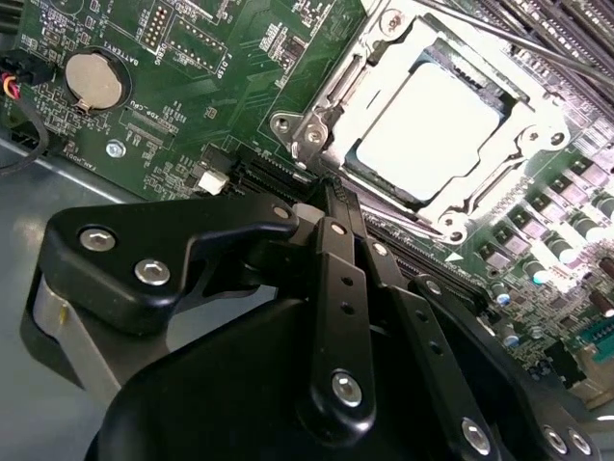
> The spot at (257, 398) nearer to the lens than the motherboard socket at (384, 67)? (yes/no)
Yes.
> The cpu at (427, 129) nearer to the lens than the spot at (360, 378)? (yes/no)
No.
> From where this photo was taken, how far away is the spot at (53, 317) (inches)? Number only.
3.0
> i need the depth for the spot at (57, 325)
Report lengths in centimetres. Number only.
7.6
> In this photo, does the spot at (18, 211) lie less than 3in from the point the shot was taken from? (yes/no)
No.
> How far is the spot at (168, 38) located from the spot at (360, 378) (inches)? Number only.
5.2
